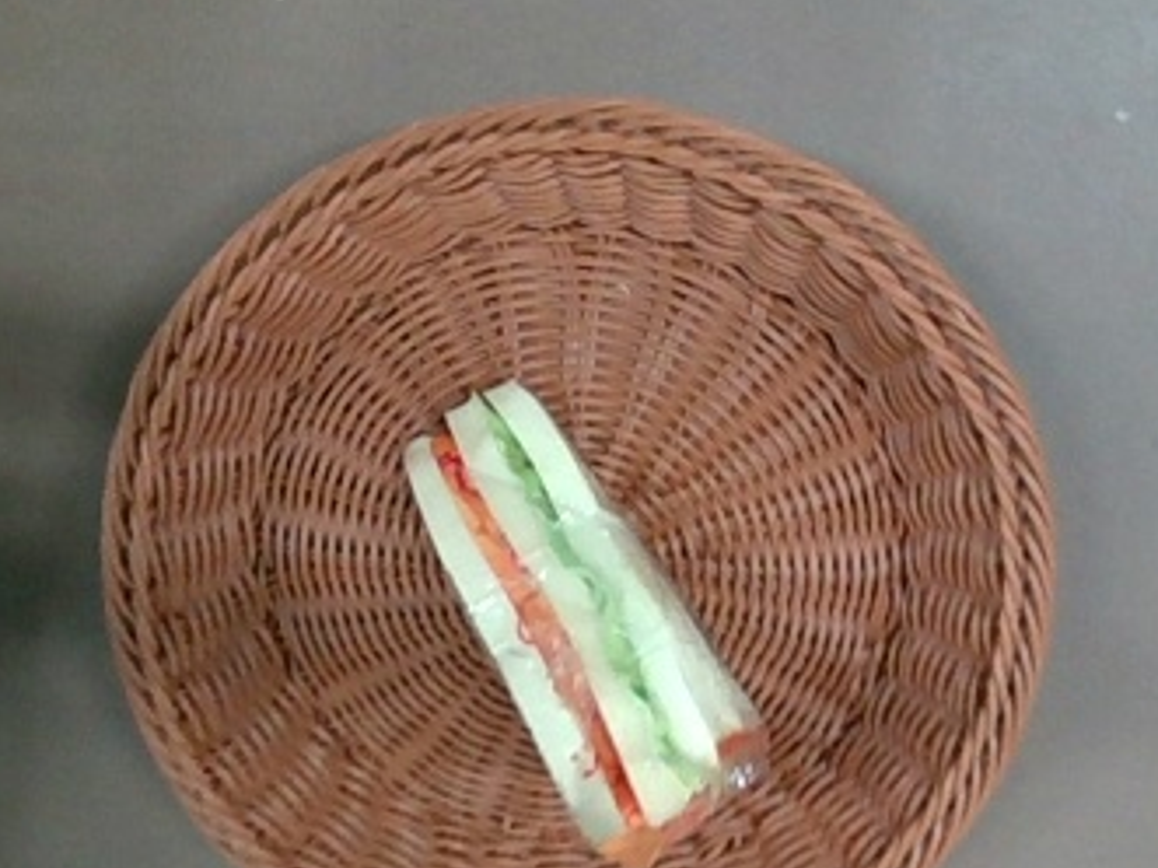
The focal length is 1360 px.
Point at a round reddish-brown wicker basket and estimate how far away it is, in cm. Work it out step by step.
Position in the image: (250, 355)
Opposite edges: (107, 588), (1050, 525)
Span in the image = √((1050 − 107)² + (588 − 525)²) = 945 px
Actual span ≈ 29.1 cm
Distance = focal length × actual span / span in the image = 1360 × 29.1 / 945 = 41.9 cm
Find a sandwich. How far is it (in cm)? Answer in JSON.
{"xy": [582, 621], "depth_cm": 38.3}
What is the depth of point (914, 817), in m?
0.434
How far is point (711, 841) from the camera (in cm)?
48.0
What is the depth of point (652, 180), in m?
0.393
